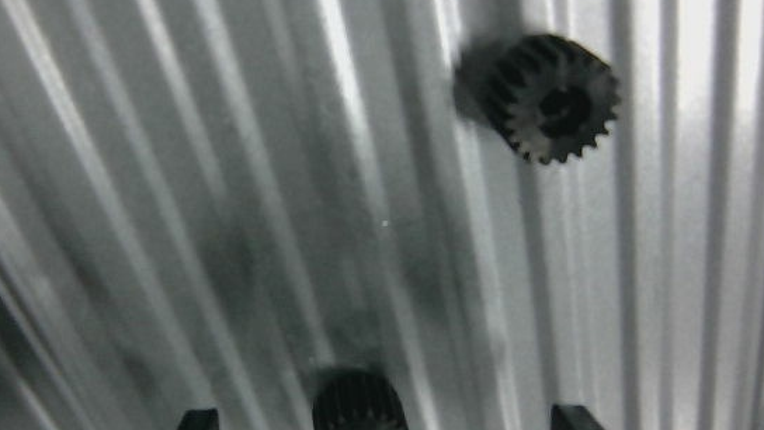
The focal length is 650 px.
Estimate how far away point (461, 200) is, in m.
0.134
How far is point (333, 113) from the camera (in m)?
0.122
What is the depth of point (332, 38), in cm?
11.5
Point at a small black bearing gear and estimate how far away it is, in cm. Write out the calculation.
Position in the image: (361, 427)
Edge pixels: (315, 429), (405, 419)
Size in the image = √((405 - 315)² + (429 - 419)²) = 91 px
True size ≈ 2.0 cm
Distance = focal length × true size / size in the image = 650 × 2.0 / 91 = 14.3 cm
